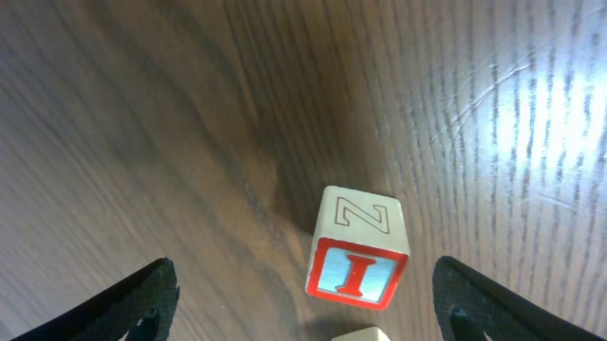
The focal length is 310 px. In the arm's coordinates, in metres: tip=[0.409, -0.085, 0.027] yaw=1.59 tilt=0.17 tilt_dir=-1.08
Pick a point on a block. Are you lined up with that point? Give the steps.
Block: pixel (358, 255)
Going straight down, the gripper lands at: (305, 256)
Gap right in the picture ≈ 0.017 m
Gap up in the picture ≈ 0.005 m
Picture right, in the arm's axes = (cos(yaw), sin(yaw)) = (cos(1.59), sin(1.59)) = (-0.019, 1.000)
Picture up, in the arm's axes = (-sin(yaw), cos(yaw)) = (-1.000, -0.019)
Move = gap right * picture right + gap up * picture up = 0.017 * (-0.019, 1.000) + 0.005 * (-1.000, -0.019) = (-0.005, 0.017) m
Goal = tip + move = (0.409, -0.085) + (-0.005, 0.017) = (0.404, -0.068) m
Length of the move = sqrt((-0.005)^2 + 0.017^2) = 0.018 m
Lined up (within 0.02 m)? 0.018 < 0.02, so yes
